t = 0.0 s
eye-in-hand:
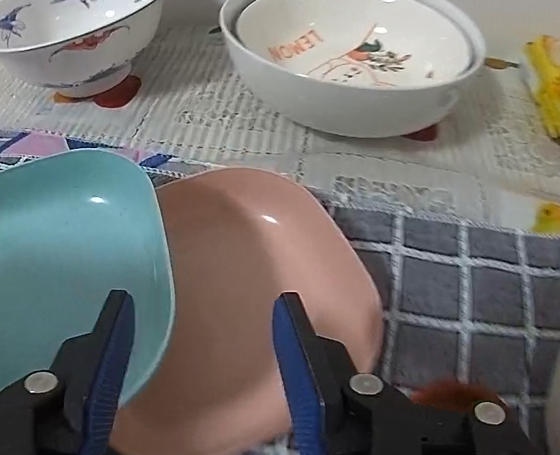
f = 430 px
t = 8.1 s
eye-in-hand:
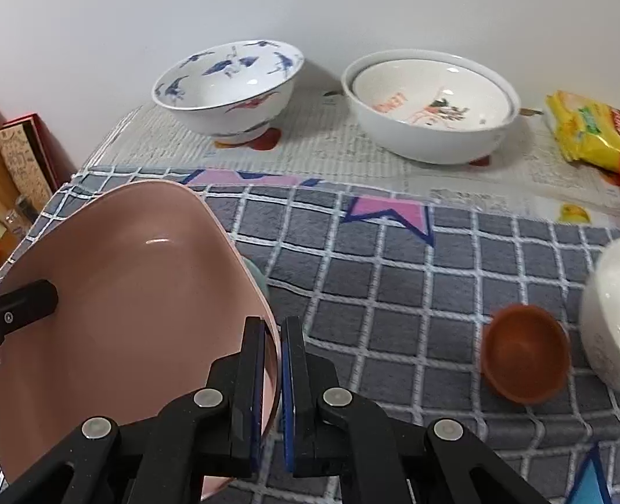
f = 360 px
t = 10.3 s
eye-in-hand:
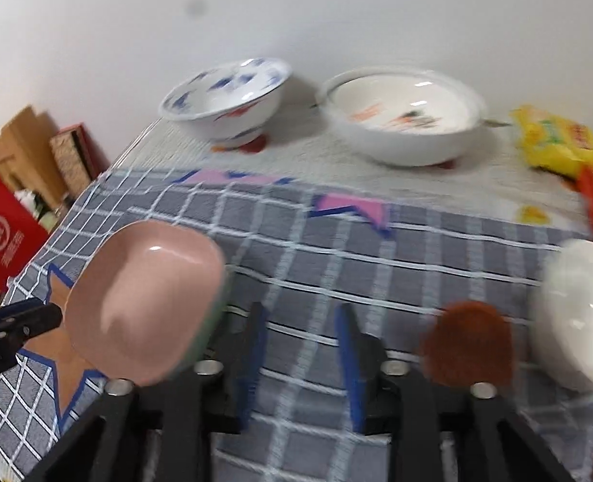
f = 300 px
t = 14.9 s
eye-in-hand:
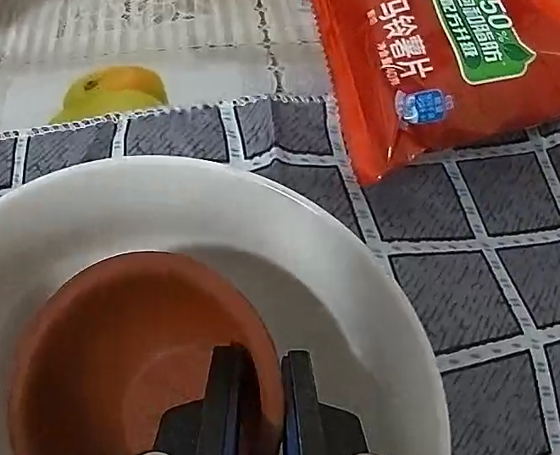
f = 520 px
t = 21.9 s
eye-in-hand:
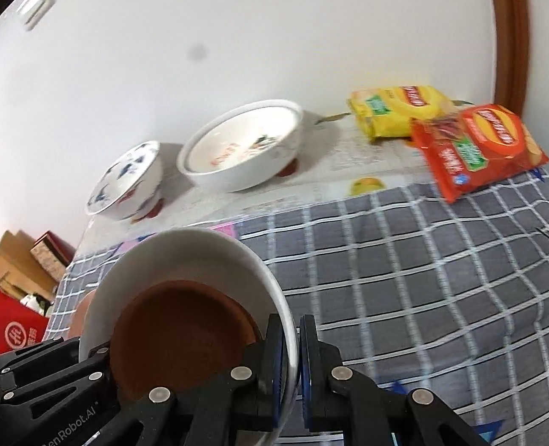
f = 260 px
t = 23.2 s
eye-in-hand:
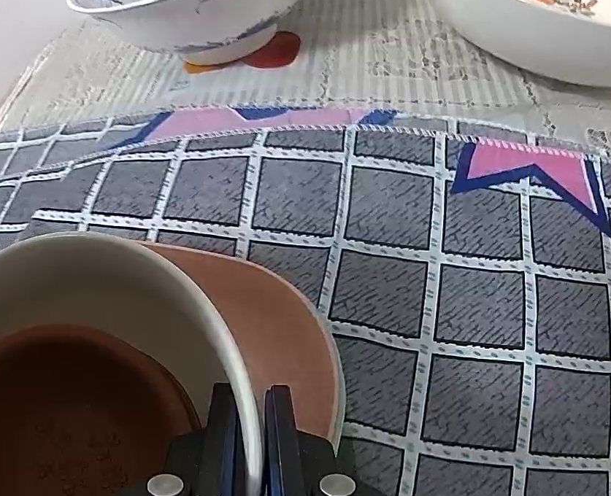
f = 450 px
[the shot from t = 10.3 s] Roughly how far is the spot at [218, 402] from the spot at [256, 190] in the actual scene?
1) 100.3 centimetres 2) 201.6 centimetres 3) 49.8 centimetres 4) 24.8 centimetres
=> 4
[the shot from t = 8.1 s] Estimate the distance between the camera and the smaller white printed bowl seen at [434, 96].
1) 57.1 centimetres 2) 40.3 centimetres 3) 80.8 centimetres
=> 2
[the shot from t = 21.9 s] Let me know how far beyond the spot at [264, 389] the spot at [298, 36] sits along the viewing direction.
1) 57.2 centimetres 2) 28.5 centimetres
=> 2
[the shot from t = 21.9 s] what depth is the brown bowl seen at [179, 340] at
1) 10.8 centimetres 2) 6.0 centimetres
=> 1
